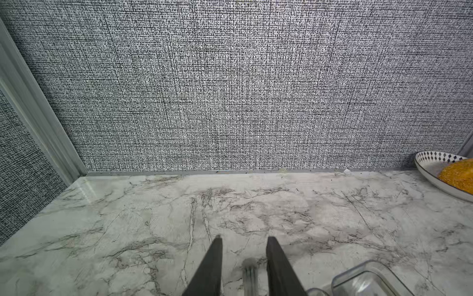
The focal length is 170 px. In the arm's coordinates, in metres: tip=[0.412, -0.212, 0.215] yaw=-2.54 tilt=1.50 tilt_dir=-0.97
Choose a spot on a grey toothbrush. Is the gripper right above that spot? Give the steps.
Grey toothbrush: at (250, 279)
Where the gripper would land: below the image
Offset right in the image ~ 0.020 m
Offset up in the image ~ 0.072 m
Image right, in the arm's axes = (cos(yaw), sin(yaw)) = (cos(-2.54), sin(-2.54)) = (-0.824, -0.566)
Image up, in the arm's axes = (-sin(yaw), cos(yaw)) = (0.566, -0.824)
Move = offset right * image right + offset up * image up = 0.020 * (-0.824, -0.566) + 0.072 * (0.566, -0.824) = (0.024, -0.071) m
Goal = tip + move = (0.412, -0.212) + (0.024, -0.071) = (0.436, -0.283) m
Distance to move = sqrt(0.024**2 + (-0.071)**2) = 0.075 m
Lined up (within 0.02 m)? 0.075 >= 0.02, so no
